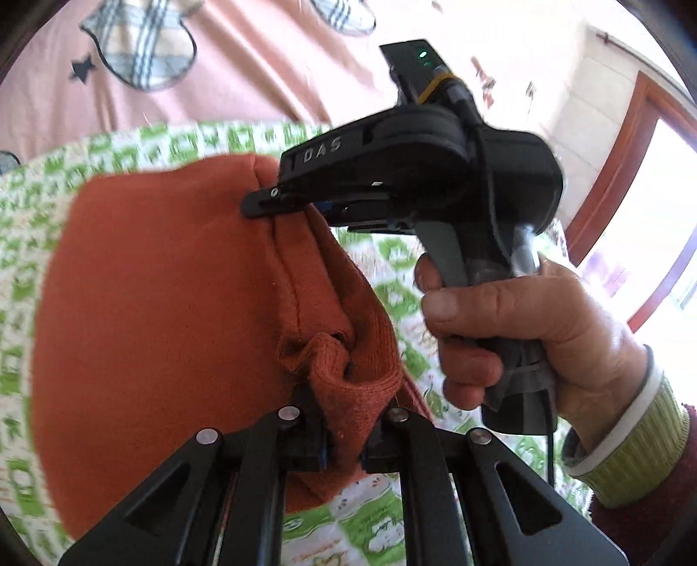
(1) What depth does the camera see pixel (352,156) at?
Solution: Somewhere near 7.8 cm.
(2) Let me know the depth of the orange garment at (174,304).
Solution: 13.3 cm from the camera.
(3) Please report the distance between the lens and pixel (163,320).
Solution: About 12.7 cm from the camera.
(4) How far away from the viewer does pixel (126,291) sit?
Solution: Roughly 12.6 cm from the viewpoint.
(5) I need to know which is nearer the camera, pixel (487,343) or pixel (242,218).
Solution: pixel (487,343)
(6) Check if pixel (499,489) is closer to camera than pixel (469,373). Return a boolean.
Solution: True
(7) Judging from the image, how far is pixel (487,343) from the orange garment at (174,304)?
Solution: Just about 15.9 cm.
